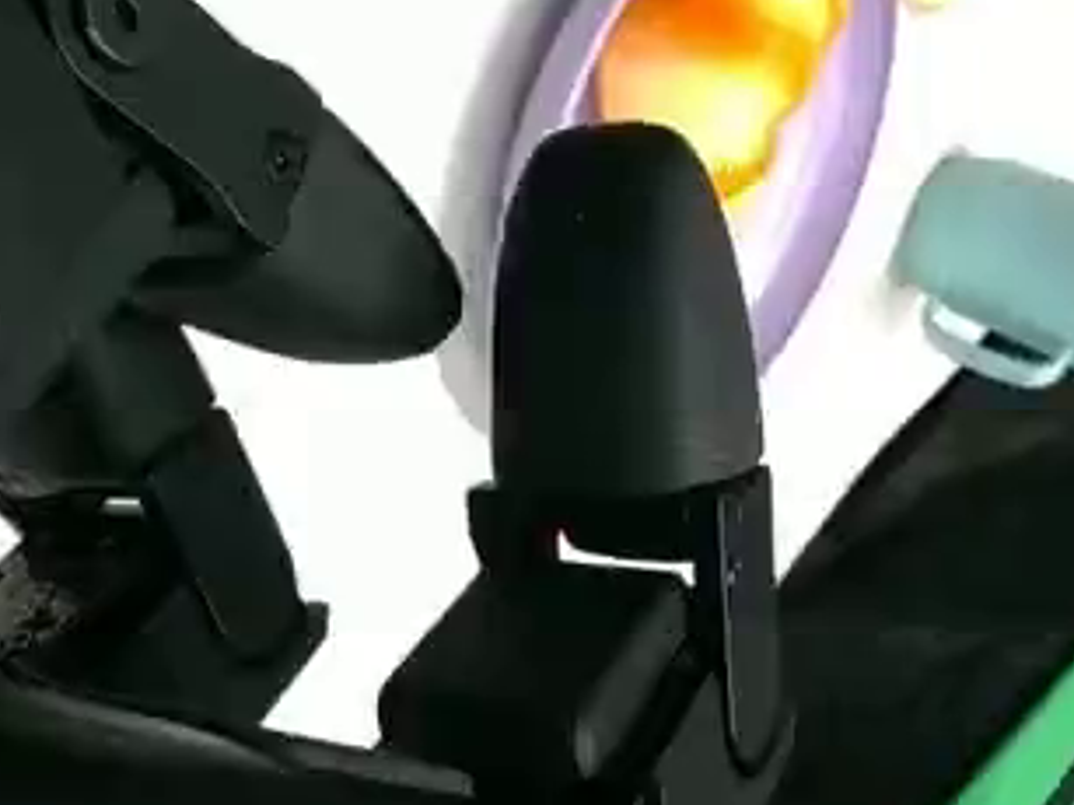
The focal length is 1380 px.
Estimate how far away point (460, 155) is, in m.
0.338
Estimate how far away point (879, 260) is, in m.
0.599
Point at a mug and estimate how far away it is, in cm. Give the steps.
Pixel: (1033, 257)
Edge pixels: (997, 380), (1051, 178)
Size in pixels = √((1051 − 997)² + (380 − 178)²) = 209 px
Physical size ≈ 9.1 cm
Depth = focal length × physical size / size in pixels = 1380 × 9.1 / 209 = 60.1 cm
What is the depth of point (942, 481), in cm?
104.3
